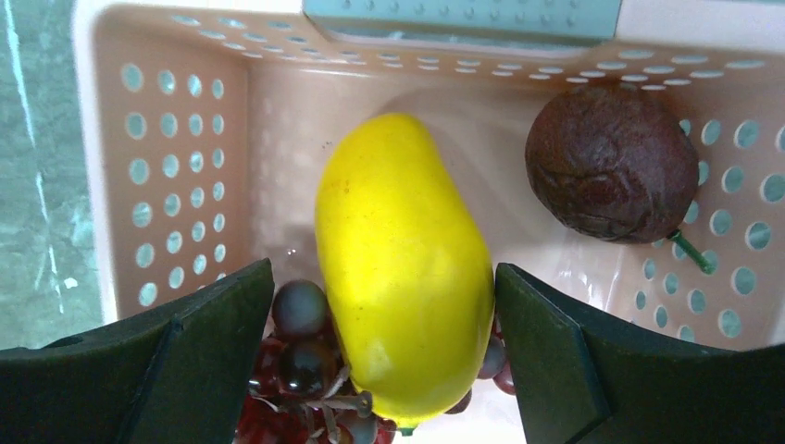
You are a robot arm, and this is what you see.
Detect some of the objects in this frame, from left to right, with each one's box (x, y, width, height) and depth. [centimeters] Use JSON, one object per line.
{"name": "beige plastic basket", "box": [74, 0, 711, 442], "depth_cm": 16.8}
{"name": "dark red grape bunch", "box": [234, 279, 160, 165], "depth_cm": 13.0}

